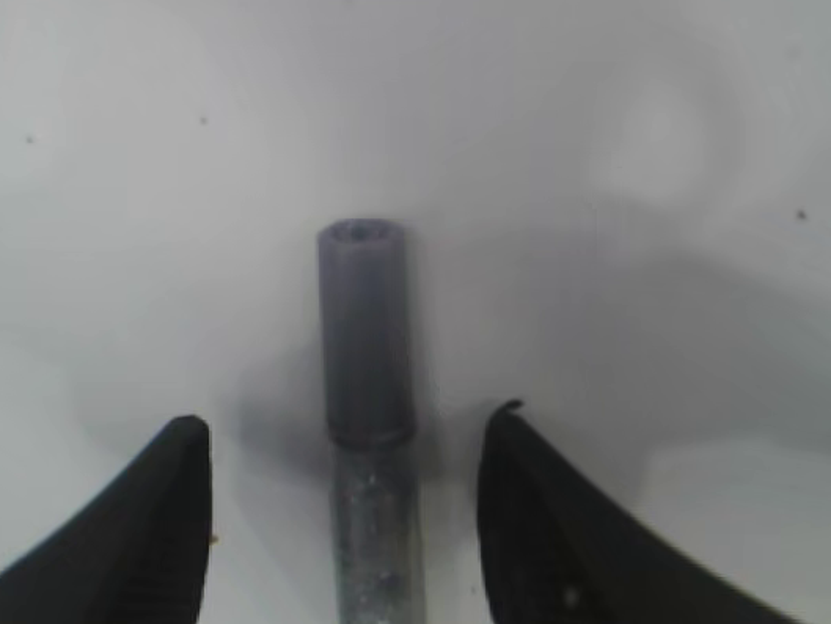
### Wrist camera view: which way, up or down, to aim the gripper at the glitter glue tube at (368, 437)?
up

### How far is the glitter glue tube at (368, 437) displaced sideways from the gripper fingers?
right by 0.003 metres

